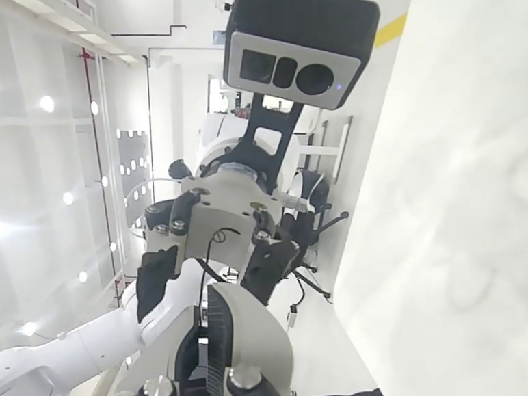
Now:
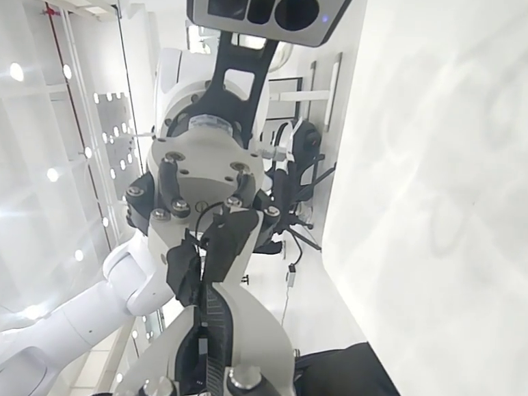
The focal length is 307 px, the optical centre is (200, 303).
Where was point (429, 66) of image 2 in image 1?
[448, 142]
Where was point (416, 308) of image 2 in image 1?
[433, 361]
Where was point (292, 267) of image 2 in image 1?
[294, 307]
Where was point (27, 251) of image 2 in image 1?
[33, 268]
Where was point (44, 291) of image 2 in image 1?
[44, 308]
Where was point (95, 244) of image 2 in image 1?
[100, 267]
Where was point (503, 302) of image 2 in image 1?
[524, 363]
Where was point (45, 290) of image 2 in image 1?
[45, 307]
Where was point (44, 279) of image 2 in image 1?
[46, 296]
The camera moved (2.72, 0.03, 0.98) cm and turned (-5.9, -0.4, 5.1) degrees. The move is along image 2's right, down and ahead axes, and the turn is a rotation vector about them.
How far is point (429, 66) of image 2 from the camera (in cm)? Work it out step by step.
Same point in image 1: (448, 142)
Lens distortion: small
With the camera's turn undone = (448, 142) rotated by (5.9, 0.4, -5.1) degrees = (451, 74)
Disparity in x = 451 - 429 = 22 px
Pixels from centre = 451 - 200 = 251 px
Depth = (focal length * move right - pixels from centre * move ahead) / disparity = (307 * 2.72 - 251 * 0.98) / 22 = (835.04 - 245.98) / 22 = 589.06 / 22 = 26.8 cm
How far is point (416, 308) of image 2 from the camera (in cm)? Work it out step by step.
Same point in image 1: (433, 361)
Lens distortion: small
With the camera's turn undone = (433, 361) rotated by (5.9, 0.4, -5.1) degrees = (437, 308)
Disparity in x = 437 - 416 = 21 px
Pixels from centre = 437 - 200 = 237 px
Depth = (focal length * move right - pixels from centre * move ahead) / disparity = (307 * 2.72 - 237 * 0.98) / 21 = (835.04 - 232.26) / 21 = 602.78 / 21 = 28.7 cm
